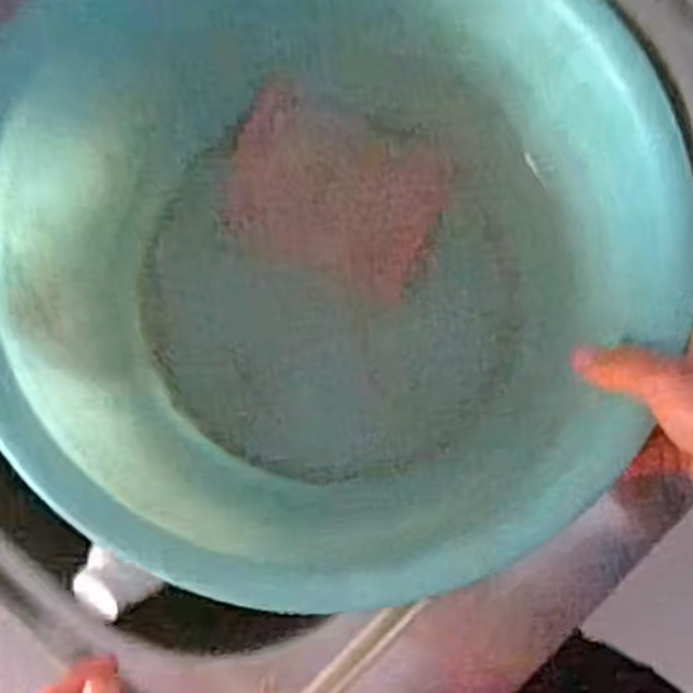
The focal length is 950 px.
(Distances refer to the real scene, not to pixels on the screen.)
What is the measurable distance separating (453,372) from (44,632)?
27.8 cm

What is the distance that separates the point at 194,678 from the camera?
54.8 cm

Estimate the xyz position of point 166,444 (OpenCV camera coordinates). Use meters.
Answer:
(-0.096, 0.054, 0.518)

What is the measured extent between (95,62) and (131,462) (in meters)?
0.20

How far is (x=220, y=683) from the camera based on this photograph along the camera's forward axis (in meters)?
0.55

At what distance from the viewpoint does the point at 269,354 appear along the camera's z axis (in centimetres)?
57.8

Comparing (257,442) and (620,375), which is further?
(257,442)

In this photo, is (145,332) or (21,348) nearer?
(21,348)

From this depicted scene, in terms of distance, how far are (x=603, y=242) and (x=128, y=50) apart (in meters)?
0.26

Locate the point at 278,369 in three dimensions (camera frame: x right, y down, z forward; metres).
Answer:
(-0.040, 0.016, 0.579)

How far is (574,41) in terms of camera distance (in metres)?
0.49

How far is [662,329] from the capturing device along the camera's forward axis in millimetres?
470

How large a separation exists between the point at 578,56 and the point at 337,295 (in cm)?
18.8

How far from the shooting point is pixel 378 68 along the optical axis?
55.7 cm

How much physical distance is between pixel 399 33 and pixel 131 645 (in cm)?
37.5

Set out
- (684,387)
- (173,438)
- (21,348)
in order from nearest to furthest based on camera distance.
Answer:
(684,387) < (21,348) < (173,438)

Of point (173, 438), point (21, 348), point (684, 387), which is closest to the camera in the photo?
point (684, 387)

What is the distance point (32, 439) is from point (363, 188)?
243 millimetres

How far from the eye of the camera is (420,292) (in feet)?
1.90

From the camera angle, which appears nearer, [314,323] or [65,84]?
[65,84]

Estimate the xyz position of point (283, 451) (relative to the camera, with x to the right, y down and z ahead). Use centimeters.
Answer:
(-3.8, 6.5, 57.4)

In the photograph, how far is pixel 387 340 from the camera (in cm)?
58.2

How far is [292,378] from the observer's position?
1.903ft
